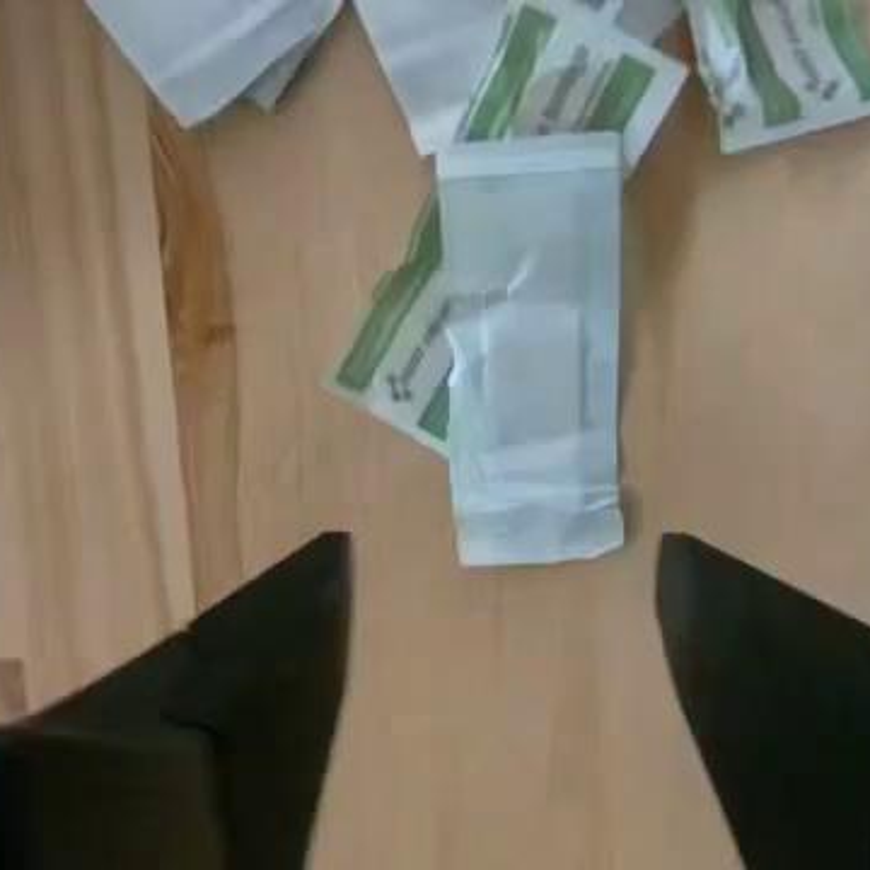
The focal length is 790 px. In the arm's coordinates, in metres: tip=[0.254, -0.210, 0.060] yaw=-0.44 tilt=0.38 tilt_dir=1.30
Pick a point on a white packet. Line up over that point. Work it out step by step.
White packet: at (532, 361)
Going straight down, the gripper lands at: (503, 541)
Offset right in the image ~ 0.006 m
Offset up in the image ~ 0.036 m
Image right, in the arm's axes = (cos(yaw), sin(yaw)) = (cos(-0.44), sin(-0.44)) = (0.905, -0.426)
Image up, in the arm's axes = (-sin(yaw), cos(yaw)) = (0.426, 0.905)
Move = offset right * image right + offset up * image up = 0.006 * (0.905, -0.426) + 0.036 * (0.426, 0.905) = (0.021, 0.030) m
Goal = tip + move = (0.254, -0.210) + (0.021, 0.030) = (0.275, -0.180) m
Length of the move = sqrt(0.021**2 + 0.030**2) = 0.037 m
Lined up before the move (within 0.02 m)? 0.037 >= 0.02, so no
